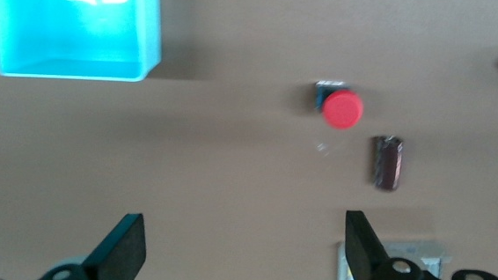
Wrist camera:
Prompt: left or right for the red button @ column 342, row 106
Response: The answer is right.

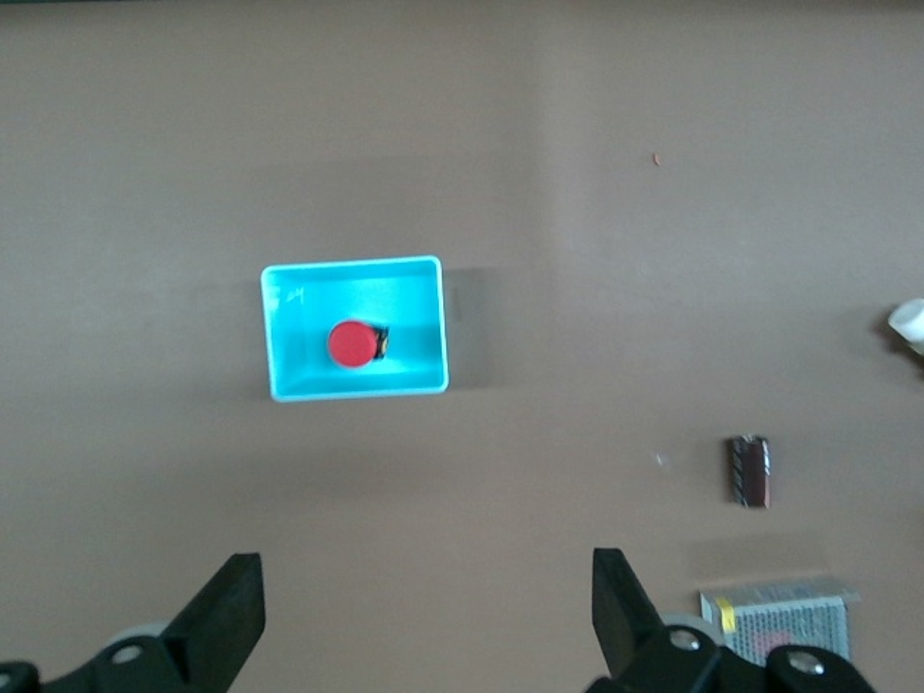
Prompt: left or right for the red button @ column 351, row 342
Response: The answer is left.

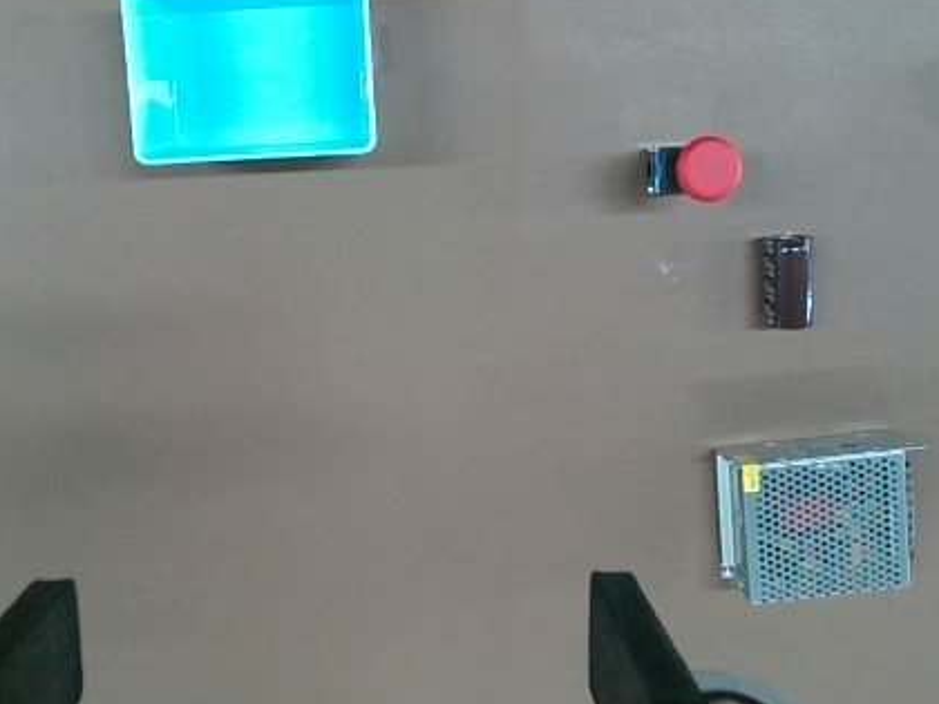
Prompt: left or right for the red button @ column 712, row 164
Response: The answer is right.

